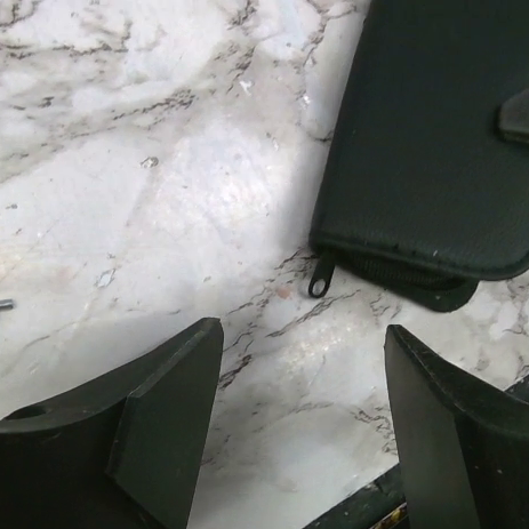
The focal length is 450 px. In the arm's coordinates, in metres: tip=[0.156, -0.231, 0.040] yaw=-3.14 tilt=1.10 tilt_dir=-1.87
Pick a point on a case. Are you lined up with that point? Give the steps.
Case: pixel (441, 150)
Where the gripper would land if lowered straight down: (265, 337)
Offset right in the image ≈ 0.058 m
Offset up in the image ≈ 0.074 m
Image right, in the arm's axes = (cos(yaw), sin(yaw)) = (cos(-3.14), sin(-3.14)) = (-1.000, -0.002)
Image up, in the arm's axes = (-sin(yaw), cos(yaw)) = (0.002, -1.000)
Move = offset right × image right + offset up × image up = 0.058 × (-1.000, -0.002) + 0.074 × (0.002, -1.000) = (-0.058, -0.074) m
Target = tip + move = (0.156, -0.231) + (-0.058, -0.074) = (0.098, -0.305) m
Length of the move = √((-0.058)² + (-0.074)²) = 0.094 m
Lined up (within 0.02 m)? 0.094 ≥ 0.02, so no
